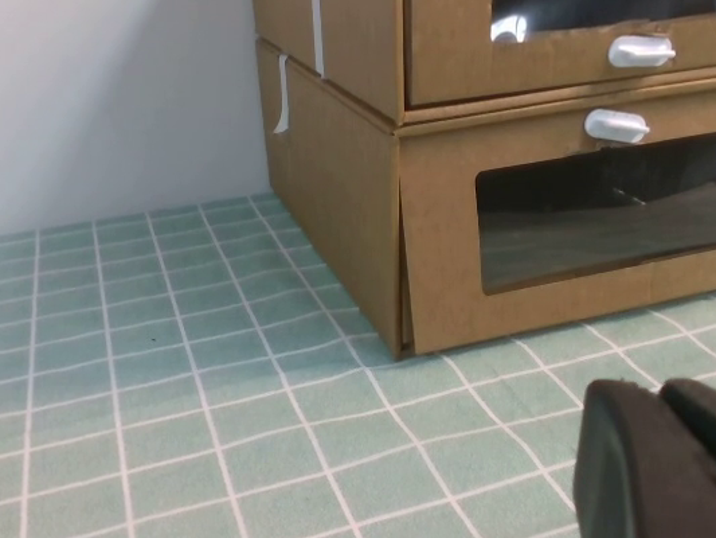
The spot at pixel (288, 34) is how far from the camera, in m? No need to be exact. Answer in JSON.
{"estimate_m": 0.62}

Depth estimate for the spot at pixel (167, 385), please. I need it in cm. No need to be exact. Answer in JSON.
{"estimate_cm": 48}

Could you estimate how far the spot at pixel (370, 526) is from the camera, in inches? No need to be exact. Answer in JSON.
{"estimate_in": 15}

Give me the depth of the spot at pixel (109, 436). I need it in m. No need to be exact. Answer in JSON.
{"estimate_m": 0.43}

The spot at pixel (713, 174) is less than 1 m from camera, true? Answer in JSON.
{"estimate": true}

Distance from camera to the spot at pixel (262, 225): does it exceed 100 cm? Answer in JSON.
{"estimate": false}

